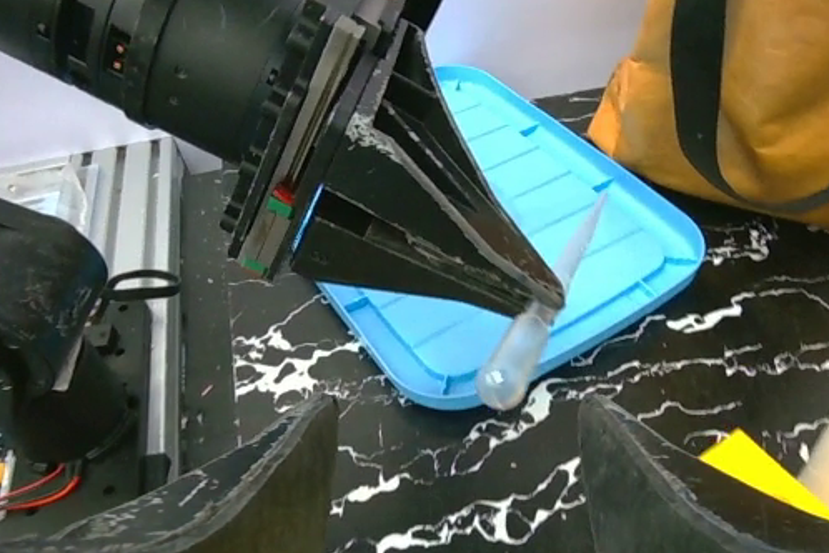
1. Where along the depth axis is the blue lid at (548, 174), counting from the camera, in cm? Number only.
51.6
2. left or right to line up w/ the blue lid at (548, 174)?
right
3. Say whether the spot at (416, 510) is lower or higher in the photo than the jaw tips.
lower
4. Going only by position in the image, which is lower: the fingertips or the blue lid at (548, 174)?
the fingertips
